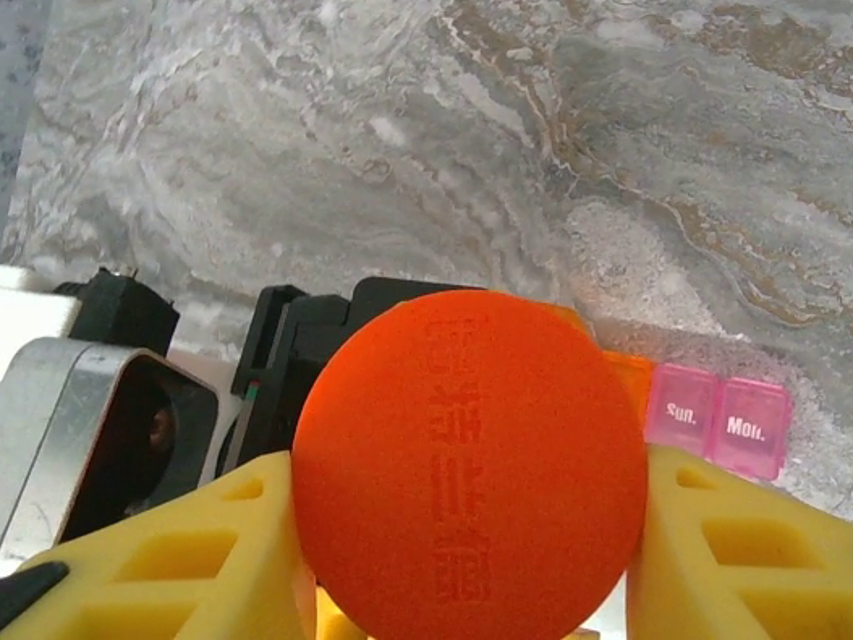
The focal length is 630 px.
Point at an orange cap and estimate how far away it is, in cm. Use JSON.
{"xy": [468, 460], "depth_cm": 8.0}
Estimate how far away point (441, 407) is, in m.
0.081
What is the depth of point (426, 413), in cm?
8.1
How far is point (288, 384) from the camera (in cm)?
17.1
